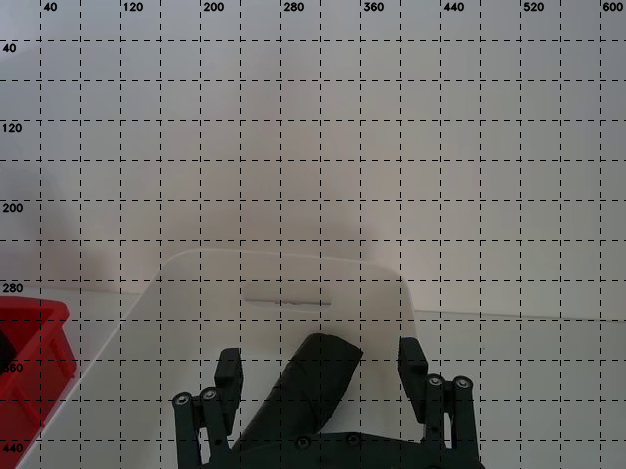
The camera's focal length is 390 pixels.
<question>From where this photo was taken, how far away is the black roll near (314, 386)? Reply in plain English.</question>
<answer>The camera sees the black roll near (314, 386) at a depth of 29.4 centimetres.</answer>
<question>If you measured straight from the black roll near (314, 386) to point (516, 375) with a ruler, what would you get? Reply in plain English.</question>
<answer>Measured point to point, the black roll near (314, 386) and point (516, 375) are 20.7 centimetres apart.</answer>
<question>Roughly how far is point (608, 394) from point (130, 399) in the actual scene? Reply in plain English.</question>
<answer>Between point (608, 394) and point (130, 399), the distance is 40.9 centimetres.</answer>
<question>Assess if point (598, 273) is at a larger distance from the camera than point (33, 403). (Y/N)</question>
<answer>Y</answer>
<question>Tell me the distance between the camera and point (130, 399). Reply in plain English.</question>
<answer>Point (130, 399) sits 26.3 centimetres from the camera.</answer>
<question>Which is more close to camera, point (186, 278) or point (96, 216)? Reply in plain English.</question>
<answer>Of point (186, 278) and point (96, 216), the lower depth value goes to point (186, 278).</answer>
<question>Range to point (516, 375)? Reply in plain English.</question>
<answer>The distance from the camera to point (516, 375) comes out to 36.5 centimetres.</answer>
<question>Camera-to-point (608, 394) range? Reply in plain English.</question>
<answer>From the lens, point (608, 394) is about 35.1 centimetres away.</answer>
